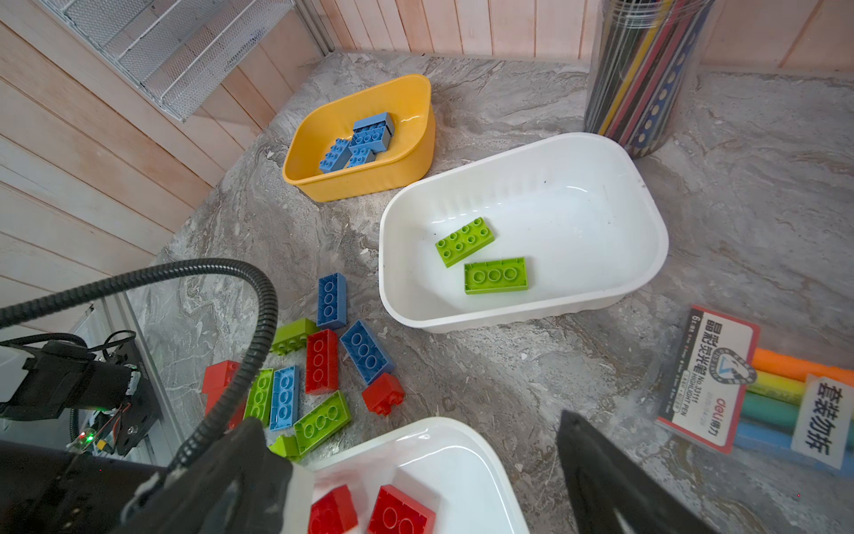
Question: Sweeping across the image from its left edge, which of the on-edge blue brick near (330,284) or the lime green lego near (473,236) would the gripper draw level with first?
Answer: the on-edge blue brick

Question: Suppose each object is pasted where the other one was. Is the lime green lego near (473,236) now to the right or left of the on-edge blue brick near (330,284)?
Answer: left

